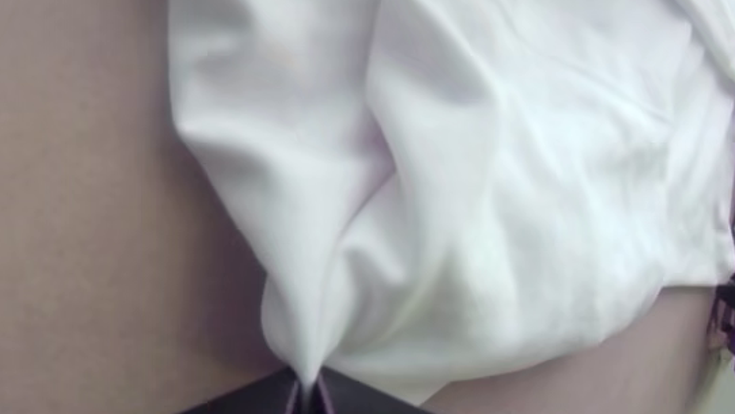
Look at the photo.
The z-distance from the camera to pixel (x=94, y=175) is 0.10 m.
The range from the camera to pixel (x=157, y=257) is 0.11 m.
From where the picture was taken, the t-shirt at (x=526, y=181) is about 0.17 m away.
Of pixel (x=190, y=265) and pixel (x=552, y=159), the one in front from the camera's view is pixel (x=190, y=265).
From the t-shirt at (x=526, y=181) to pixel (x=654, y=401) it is 0.36 m.
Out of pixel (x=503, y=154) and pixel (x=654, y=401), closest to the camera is pixel (x=503, y=154).
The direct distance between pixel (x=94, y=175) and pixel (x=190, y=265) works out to 0.03 m.
